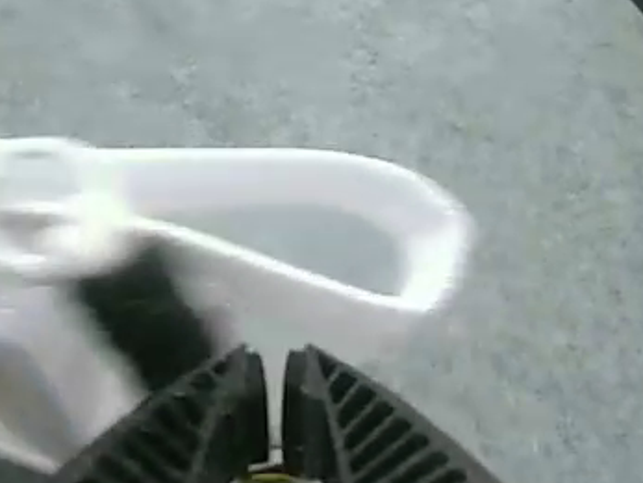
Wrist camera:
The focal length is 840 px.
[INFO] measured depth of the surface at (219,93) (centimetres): 41.6
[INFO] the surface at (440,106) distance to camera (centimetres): 44.6
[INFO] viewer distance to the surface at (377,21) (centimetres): 46.4
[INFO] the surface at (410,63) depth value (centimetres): 45.6
